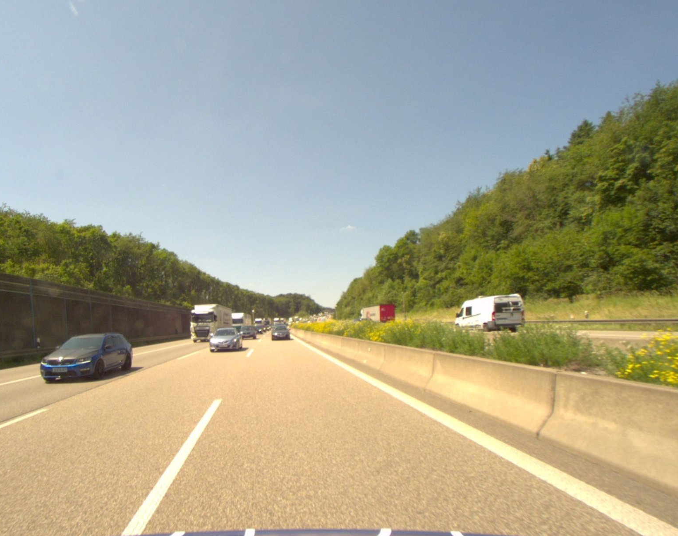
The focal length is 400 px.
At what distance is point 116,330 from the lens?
108ft

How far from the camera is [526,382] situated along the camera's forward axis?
19.0 ft

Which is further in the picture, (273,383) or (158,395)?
(273,383)

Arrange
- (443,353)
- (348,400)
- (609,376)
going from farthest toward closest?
1. (443,353)
2. (348,400)
3. (609,376)

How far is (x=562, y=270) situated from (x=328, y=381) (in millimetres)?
44882

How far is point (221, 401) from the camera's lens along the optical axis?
8197mm

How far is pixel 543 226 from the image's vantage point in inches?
2366

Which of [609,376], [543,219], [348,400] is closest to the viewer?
[609,376]

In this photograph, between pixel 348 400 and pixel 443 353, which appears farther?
pixel 443 353

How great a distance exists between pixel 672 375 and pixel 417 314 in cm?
7274

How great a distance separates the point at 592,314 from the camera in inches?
1380

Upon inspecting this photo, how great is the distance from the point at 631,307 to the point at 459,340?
3092cm

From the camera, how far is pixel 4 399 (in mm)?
8268

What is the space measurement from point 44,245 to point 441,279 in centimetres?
7432

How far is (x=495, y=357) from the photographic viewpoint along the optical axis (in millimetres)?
7609

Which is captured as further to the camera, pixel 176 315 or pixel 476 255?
pixel 476 255

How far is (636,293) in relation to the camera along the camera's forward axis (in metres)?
36.8

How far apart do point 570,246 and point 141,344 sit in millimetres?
44541

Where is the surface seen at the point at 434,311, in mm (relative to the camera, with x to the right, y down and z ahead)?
(14905, 7729, 71810)

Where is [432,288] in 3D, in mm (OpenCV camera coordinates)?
(17221, 4567, 85490)

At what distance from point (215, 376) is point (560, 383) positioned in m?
9.37

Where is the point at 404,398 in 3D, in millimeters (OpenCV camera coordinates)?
(1303, 2764, 8623)

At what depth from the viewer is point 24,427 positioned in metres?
5.76
